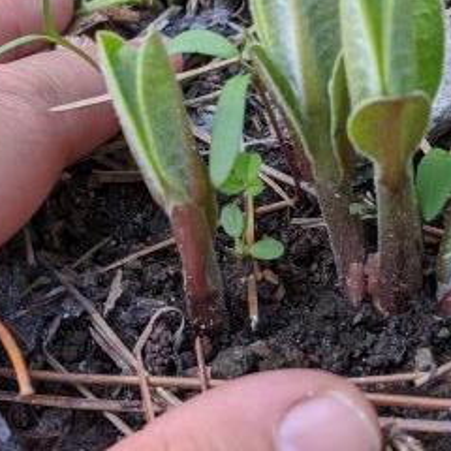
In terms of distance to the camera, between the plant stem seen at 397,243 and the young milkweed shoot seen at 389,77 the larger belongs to the plant stem.
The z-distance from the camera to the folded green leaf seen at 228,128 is 279 mm.
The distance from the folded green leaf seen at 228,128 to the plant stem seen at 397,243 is 41 mm.
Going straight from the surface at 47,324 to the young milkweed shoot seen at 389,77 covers 105 mm.
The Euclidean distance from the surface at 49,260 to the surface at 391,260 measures 78 mm.
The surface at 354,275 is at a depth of 310 mm.
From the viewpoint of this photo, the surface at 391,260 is 301 mm away.
